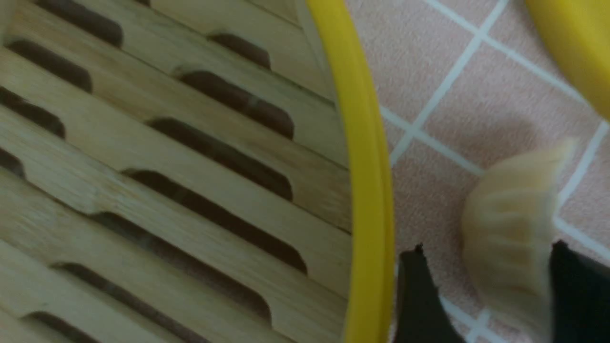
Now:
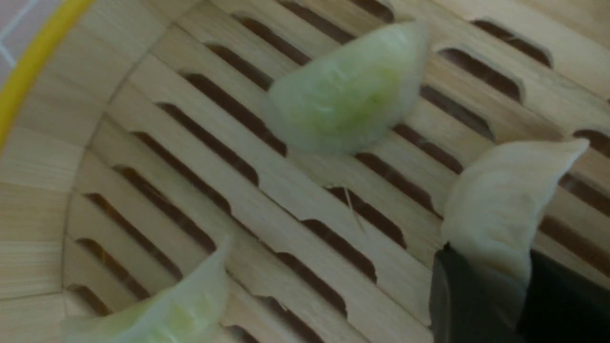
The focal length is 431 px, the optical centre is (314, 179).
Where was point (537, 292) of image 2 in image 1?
on the gripper
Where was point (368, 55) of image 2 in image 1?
out of view
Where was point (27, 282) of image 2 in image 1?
out of view
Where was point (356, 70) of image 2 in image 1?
out of view
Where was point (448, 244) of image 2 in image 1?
on the gripper
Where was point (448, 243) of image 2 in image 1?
on the gripper
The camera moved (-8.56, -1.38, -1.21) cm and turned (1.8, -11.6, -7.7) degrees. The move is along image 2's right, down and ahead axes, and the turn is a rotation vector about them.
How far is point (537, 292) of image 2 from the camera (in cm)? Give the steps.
In image 1: it moves with the camera, so can't triangulate
Depth by eye ≈ 9.0 cm
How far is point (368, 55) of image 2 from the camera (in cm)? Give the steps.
In image 1: out of view, so can't triangulate
Depth by eye ≈ 12.6 cm
